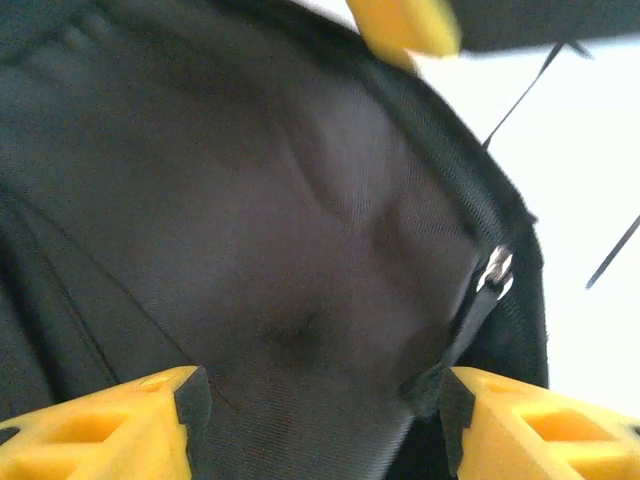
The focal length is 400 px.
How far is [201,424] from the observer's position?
9.1cm

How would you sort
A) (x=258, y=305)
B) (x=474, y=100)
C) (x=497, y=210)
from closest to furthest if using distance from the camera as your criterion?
(x=497, y=210)
(x=258, y=305)
(x=474, y=100)

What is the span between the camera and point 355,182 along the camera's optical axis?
170mm

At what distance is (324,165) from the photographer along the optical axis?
175 mm

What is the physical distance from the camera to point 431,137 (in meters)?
0.156

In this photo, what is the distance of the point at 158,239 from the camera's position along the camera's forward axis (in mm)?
178

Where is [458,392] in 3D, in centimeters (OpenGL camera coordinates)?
(3.0, -3.2, -8.3)

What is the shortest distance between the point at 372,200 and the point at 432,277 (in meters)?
0.041

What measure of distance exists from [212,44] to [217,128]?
0.043 m

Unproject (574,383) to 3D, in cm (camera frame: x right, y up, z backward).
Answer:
(14.9, -8.2, -22.8)

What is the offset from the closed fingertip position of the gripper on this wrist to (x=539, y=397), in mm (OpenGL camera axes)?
(40, 5, 20)

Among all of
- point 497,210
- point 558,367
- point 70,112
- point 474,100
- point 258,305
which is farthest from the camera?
point 474,100

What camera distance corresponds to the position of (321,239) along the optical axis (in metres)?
0.172

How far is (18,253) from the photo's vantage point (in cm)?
17.3

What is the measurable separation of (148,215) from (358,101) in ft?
0.352

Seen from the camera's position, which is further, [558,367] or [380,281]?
[558,367]

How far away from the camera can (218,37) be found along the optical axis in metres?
0.192

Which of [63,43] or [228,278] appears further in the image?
[63,43]

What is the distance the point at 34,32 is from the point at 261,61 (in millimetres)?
121

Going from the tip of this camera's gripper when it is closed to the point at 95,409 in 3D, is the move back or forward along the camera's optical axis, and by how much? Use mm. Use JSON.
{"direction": "back", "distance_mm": 22}

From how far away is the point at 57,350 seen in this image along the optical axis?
0.162m

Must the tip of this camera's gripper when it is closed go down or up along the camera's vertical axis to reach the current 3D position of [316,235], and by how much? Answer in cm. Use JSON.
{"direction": "up", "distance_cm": 3.7}

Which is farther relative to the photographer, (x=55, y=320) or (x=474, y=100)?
(x=474, y=100)

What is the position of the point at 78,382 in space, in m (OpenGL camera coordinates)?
(-0.098, -0.057, -0.160)

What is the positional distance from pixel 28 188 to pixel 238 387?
13.6 cm

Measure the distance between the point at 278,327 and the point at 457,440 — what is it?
0.093m

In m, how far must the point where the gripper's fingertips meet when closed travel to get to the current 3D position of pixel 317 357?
0.066
